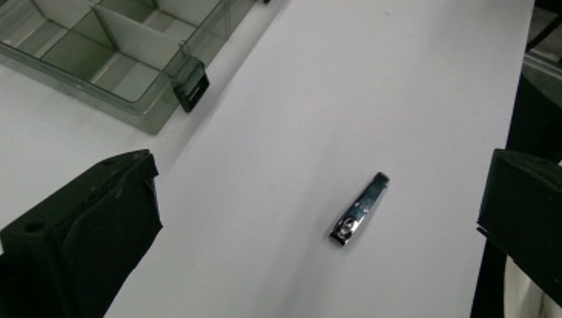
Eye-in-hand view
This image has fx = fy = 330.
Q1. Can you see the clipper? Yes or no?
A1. yes

